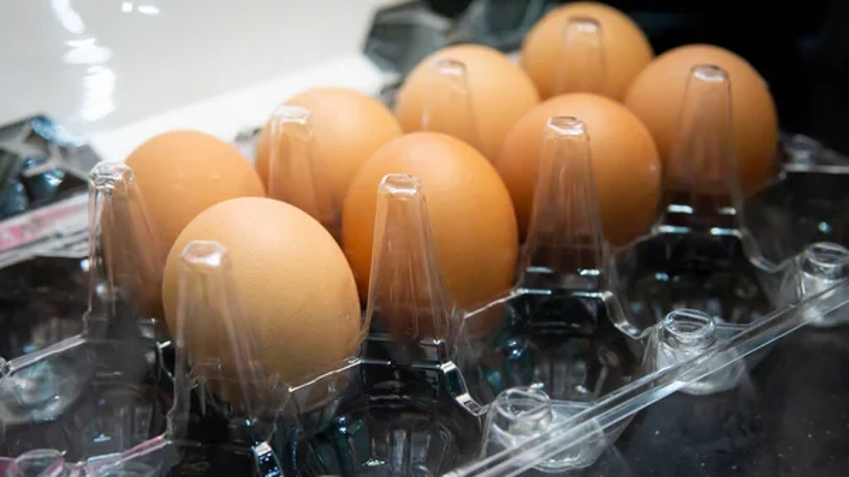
**Could you work out the distance between the brown egg at (279,283) and the spot at (115,179)?**
Roughly 5.1 centimetres.

**delta depth the spot at (616,130) vs the brown egg at (279,283)?**
About 5.3 centimetres.

**For this image, determine the depth of the spot at (115,179).**
Maybe 33.3 centimetres.

